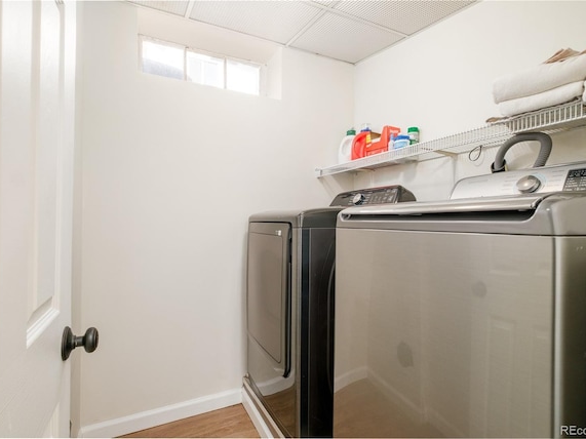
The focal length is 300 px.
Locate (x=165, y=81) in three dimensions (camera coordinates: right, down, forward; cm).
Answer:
(-80, -87, 190)

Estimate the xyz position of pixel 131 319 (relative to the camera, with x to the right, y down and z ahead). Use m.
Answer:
(-0.96, 0.60, 1.81)

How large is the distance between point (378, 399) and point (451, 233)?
596 millimetres

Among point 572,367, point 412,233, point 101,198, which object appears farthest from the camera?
point 101,198

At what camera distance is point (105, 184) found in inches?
68.7

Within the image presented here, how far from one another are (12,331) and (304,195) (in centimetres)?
200

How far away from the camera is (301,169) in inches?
91.0

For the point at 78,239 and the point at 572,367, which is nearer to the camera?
the point at 572,367

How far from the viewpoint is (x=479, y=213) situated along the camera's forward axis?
0.70 meters

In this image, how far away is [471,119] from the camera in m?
1.64

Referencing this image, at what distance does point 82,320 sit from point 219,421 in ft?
3.31

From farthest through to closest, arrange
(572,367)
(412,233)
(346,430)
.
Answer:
(346,430)
(412,233)
(572,367)

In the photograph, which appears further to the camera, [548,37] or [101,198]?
[101,198]

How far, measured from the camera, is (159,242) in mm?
1878

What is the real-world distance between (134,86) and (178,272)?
1.16m

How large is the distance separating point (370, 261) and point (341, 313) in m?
0.30

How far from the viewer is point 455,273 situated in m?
0.73

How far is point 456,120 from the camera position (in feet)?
5.64

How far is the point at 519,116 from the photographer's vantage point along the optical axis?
117 cm

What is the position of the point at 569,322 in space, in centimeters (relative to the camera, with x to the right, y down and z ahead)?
(52, 20, 56)

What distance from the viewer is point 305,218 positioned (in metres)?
1.43

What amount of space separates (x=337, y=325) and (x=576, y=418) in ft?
2.44

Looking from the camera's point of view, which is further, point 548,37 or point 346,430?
point 548,37
